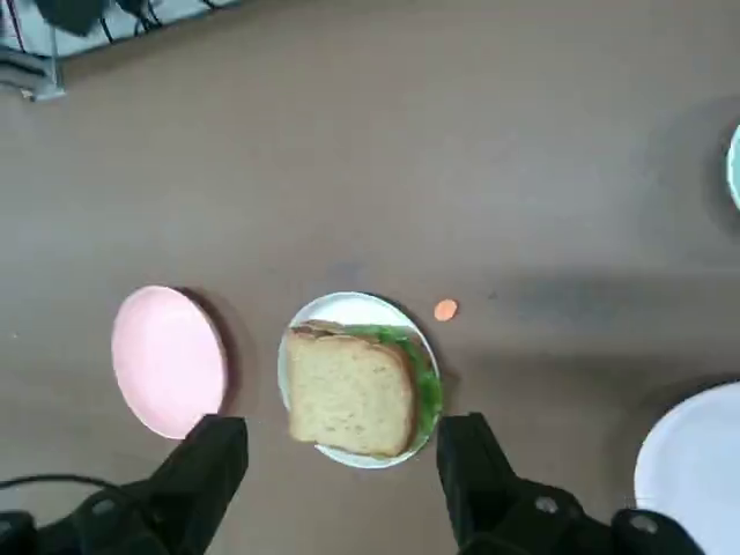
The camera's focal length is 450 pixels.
The surface at (134, 223): how much farther than the surface at (494, 213) (inches)? Answer in JSON.
Answer: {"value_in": 7.9}
The surface at (26, 300): how much farther than the surface at (156, 285) (inches)? Answer in JSON.
Answer: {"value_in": 5.4}
Could you tell me how far apart the surface at (162, 279) and the surface at (134, 223) really are (inches)? Answer in JSON.
Answer: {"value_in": 3.5}
please estimate depth for the surface at (162, 279)
In inches, please. Answer in JSON.
Answer: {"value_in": 23.2}
Are the camera and the surface at (36, 63) separated by more than 10 inches? Answer in JSON.
Answer: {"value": true}
camera to the surface at (58, 322) distance pls
In inches, please. Answer in JSON.
Answer: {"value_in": 27.6}
